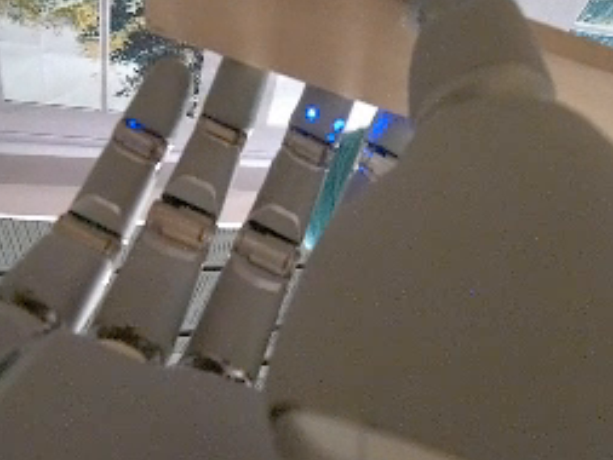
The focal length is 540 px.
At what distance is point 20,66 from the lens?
0.62 meters

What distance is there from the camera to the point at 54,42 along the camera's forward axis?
0.61 m

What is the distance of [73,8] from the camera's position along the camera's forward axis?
1.908 ft

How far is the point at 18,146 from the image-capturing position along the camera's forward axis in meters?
0.70

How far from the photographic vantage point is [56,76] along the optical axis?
639mm
